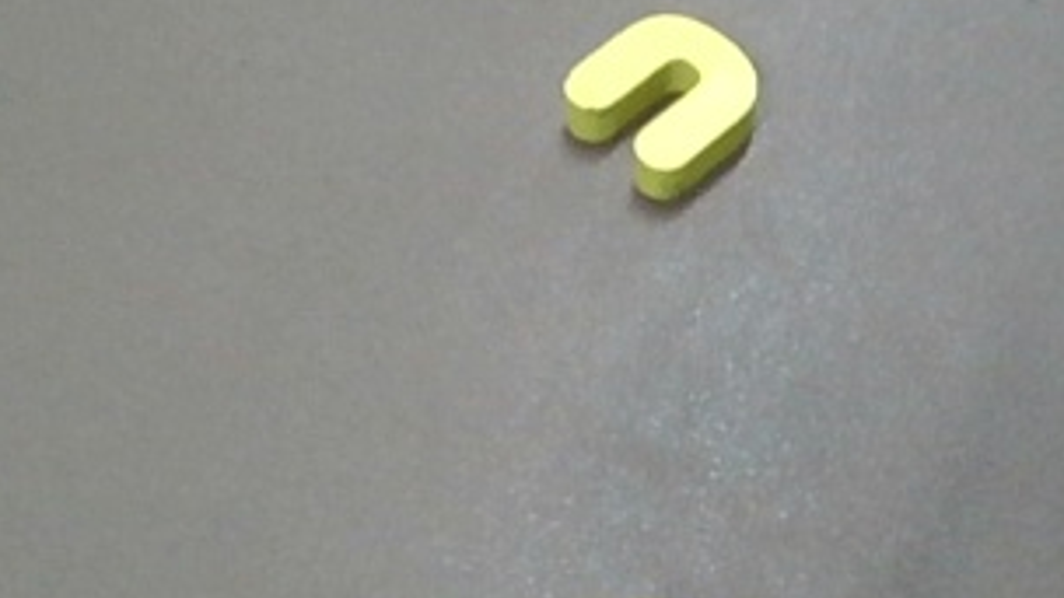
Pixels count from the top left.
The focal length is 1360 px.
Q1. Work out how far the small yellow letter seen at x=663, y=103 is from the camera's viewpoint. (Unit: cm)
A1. Roughly 20.6 centimetres.

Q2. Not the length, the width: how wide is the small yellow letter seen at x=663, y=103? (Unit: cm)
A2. It's about 2.6 centimetres across.

